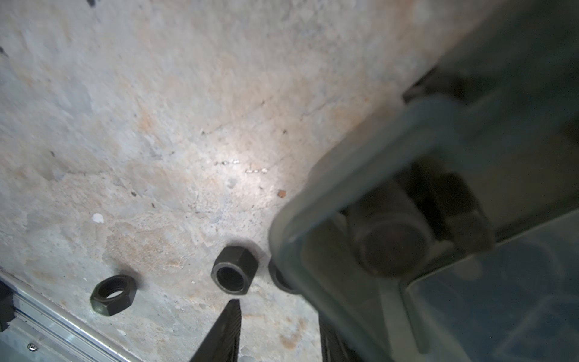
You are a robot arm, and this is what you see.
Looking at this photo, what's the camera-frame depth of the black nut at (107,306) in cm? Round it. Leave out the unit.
12
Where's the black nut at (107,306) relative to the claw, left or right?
left
